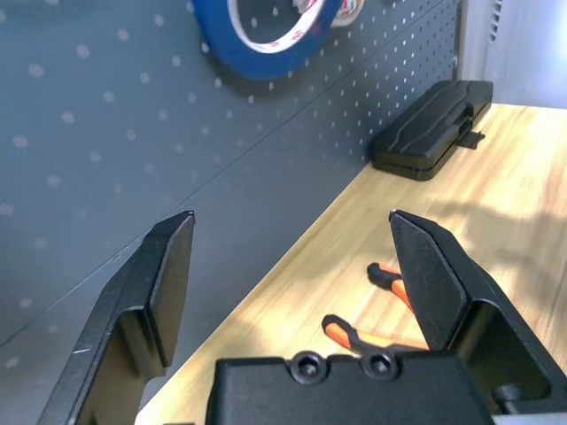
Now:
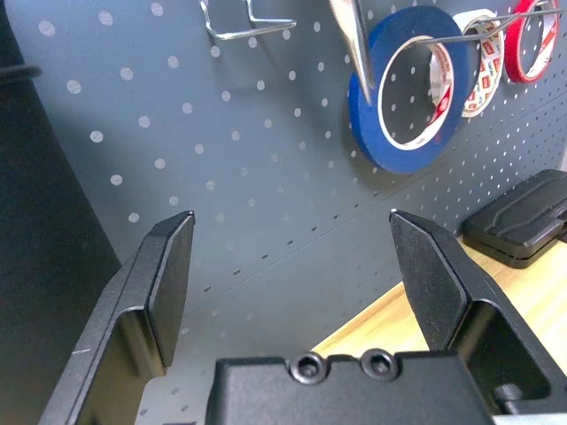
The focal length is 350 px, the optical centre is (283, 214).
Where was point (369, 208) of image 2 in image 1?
[259, 143]
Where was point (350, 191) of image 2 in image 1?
[229, 127]
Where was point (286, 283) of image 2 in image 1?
hidden
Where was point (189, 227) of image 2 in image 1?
on the gripper
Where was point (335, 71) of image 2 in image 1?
out of view
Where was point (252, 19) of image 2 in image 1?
out of view
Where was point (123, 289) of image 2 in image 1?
on the gripper
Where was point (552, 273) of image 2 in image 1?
[455, 177]
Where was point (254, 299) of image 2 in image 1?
hidden
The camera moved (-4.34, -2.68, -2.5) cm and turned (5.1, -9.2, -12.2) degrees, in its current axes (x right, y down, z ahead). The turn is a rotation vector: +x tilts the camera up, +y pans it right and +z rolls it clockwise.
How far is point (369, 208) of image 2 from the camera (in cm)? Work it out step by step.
In image 1: (259, 143)
Lens distortion: small
Without the rotation = (259, 143) rotated by (-5.1, 9.2, 12.2) degrees = (327, 177)
Parallax in x = 327 - 369 = -42 px
Pixels from centre = 327 - 283 = 44 px
Depth = (focal length · move right - pixels from centre · move ahead) / parallax = (350 · (-4.34) - 44 · (-2.5)) / (-42) = (-1519 - (-110)) / (-42) = -1409 / (-42) = 33.5 cm
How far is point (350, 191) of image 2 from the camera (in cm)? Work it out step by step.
In image 1: (229, 127)
Lens distortion: small
Without the rotation = (229, 127) rotated by (-5.1, 9.2, 12.2) degrees = (301, 157)
Parallax in x = 301 - 350 = -49 px
Pixels from centre = 301 - 283 = 18 px
Depth = (focal length · move right - pixels from centre · move ahead) / parallax = (350 · (-4.34) - 18 · (-2.5)) / (-49) = (-1519 - (-45)) / (-49) = -1474 / (-49) = 30.1 cm
